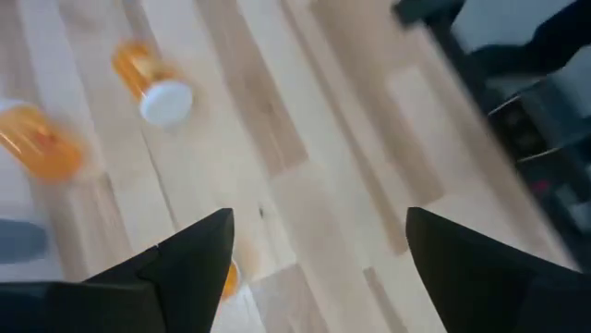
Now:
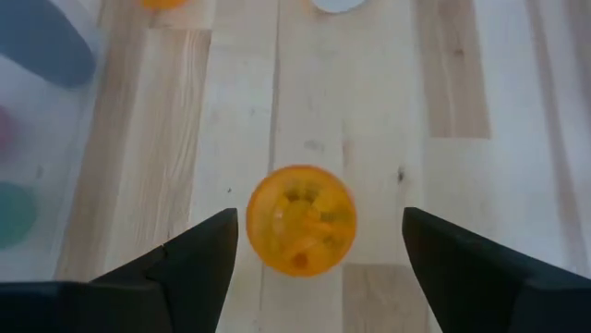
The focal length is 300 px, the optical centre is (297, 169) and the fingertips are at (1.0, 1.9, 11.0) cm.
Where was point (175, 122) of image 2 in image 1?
[113, 245]
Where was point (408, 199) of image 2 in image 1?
[272, 226]
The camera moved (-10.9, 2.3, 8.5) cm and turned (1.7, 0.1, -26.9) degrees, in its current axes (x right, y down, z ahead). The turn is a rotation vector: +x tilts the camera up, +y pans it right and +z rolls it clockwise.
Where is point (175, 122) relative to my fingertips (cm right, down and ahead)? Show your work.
In image 1: (113, 245)
Lens distortion: small
With the camera's turn undone = (113, 245) rotated by (-1.7, -0.1, 26.9) degrees = (95, 162)
Parallax in x = 95 − 175 = -80 px
Pixels from centre = 95 − 297 = -202 px
Depth = (focal length × move right − pixels from centre × move ahead) / parallax = (300 × (-10.9) − (-202) × 8.5) / (-80) = (-3270 − (-1717)) / (-80) = -1553 / (-80) = 19.4 cm
Right of the camera = (x − centre x) × depth / focal length = (175 − 297) × 19.4 / 300 = -7.9 cm
Down from the camera = (y − centre y) × depth / focal length = (122 − 169) × 19.4 / 300 = -3.0 cm
From the fingertips = (right, down, depth) − fingertips = (-7.9, -3.0, 19.4) − (1.0, 1.9, 11.0) = (-8.9, -4.9, 8.4) cm
Between the fingers? no
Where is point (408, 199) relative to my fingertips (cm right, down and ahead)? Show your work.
In image 1: (272, 226)
Lens distortion: small
With the camera's turn undone = (272, 226) rotated by (-1.7, -0.1, 26.9) degrees = (246, 217)
Parallax in x = 246 − 408 = -162 px
Pixels from centre = 246 − 297 = -51 px
Depth = (focal length × move right − pixels from centre × move ahead) / parallax = (300 × (-10.9) − (-51) × 8.5) / (-162) = (-3270 − (-433.5)) / (-162) = -2836.5 / (-162) = 17.5 cm
Right of the camera = (x − centre x) × depth / focal length = (408 − 297) × 17.5 / 300 = 6.5 cm
Down from the camera = (y − centre y) × depth / focal length = (199 − 169) × 17.5 / 300 = 1.8 cm
From the fingertips = (right, down, depth) − fingertips = (6.5, 1.8, 17.5) − (1.0, 1.9, 11.0) = (5.5, -0.1, 6.5) cm
Between the fingers? no
